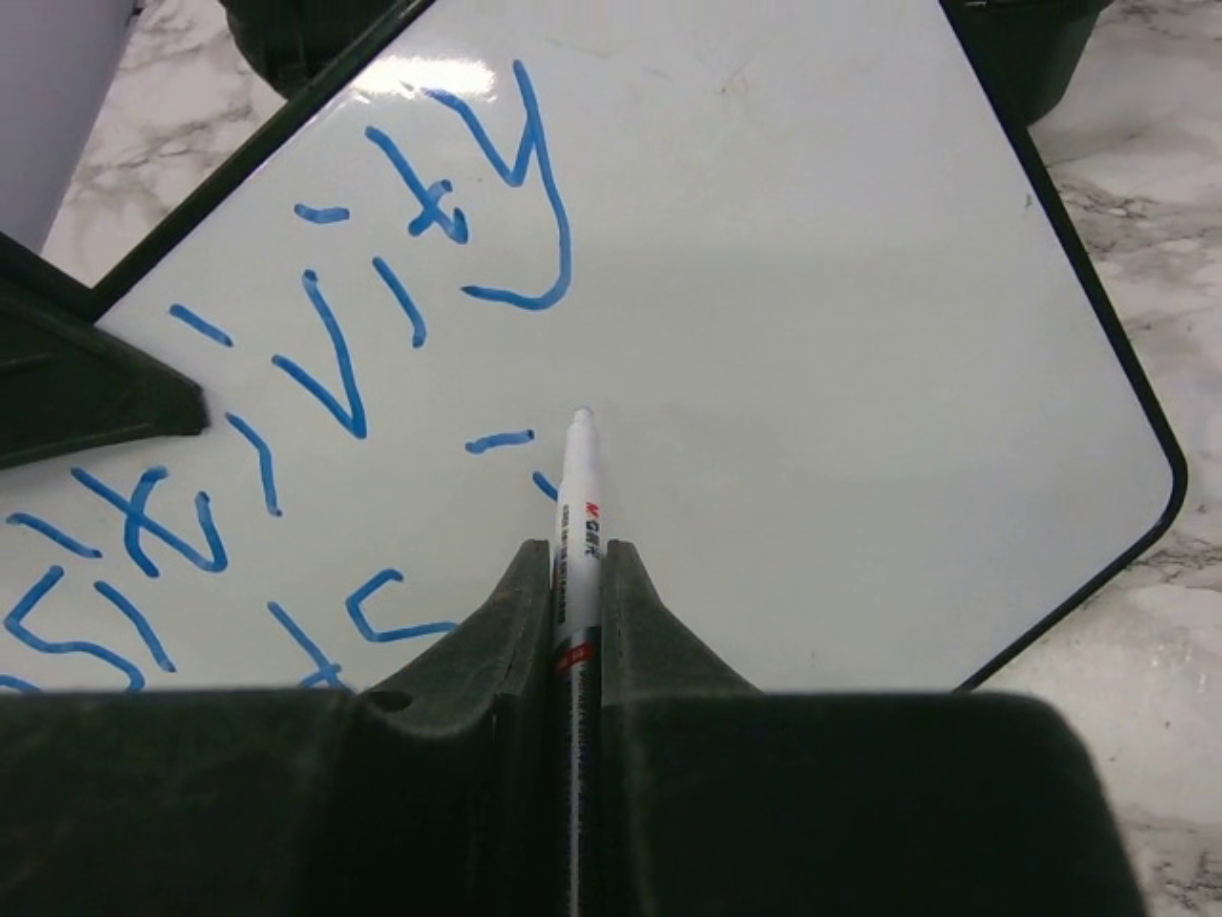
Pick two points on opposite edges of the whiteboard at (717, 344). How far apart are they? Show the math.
Real size ≈ 31.1 cm
Opposite edges: (134, 344), (1125, 344)
Size in pixels = 1125 - 134 = 991 px
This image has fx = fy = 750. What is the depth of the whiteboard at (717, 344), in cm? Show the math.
Depth = focal length * real size / size in pixels = 750 * 31.1 / 991 = 23.5 cm
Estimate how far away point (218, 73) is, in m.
0.571
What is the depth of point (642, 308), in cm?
22.0
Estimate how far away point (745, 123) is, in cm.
20.8
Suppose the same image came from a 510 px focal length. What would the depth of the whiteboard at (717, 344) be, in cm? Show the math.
Depth = focal length * real size / size in pixels = 510 * 31.1 / 991 = 16.0 cm
